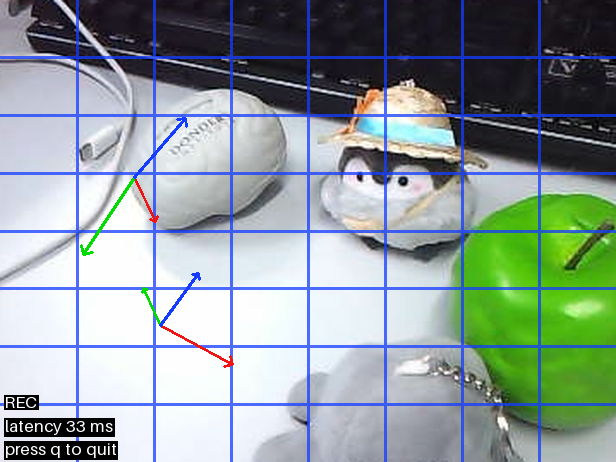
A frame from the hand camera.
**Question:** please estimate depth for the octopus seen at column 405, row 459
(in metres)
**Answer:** Approximately 0.226m.

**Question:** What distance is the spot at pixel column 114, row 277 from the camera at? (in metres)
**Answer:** The depth is 0.347m.

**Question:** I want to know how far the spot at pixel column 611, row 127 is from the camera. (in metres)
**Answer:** 0.362m or so.

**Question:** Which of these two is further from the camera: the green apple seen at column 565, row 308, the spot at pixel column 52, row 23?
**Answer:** Farther: the spot at pixel column 52, row 23

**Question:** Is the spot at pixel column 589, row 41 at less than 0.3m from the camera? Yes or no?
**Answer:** no

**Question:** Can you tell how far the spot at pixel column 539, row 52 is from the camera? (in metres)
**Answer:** It's about 0.402m away.

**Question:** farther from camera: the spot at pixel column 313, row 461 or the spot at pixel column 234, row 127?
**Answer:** Probably the spot at pixel column 234, row 127.

